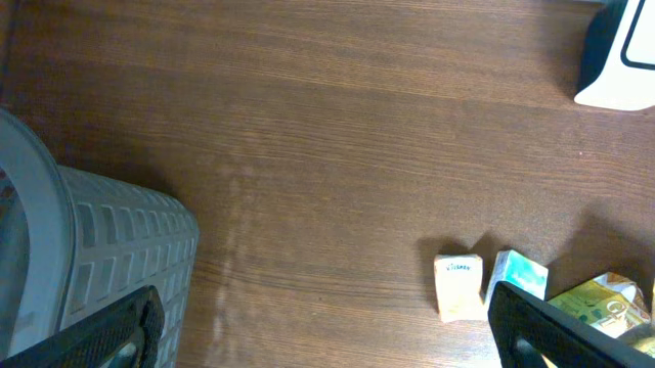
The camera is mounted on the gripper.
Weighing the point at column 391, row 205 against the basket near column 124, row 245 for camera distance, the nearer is the basket near column 124, row 245.
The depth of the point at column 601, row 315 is 362 mm.
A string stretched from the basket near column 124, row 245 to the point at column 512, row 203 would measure 425 mm.
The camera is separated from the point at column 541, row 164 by 425 mm.
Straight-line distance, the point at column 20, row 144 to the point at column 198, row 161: 269 mm.
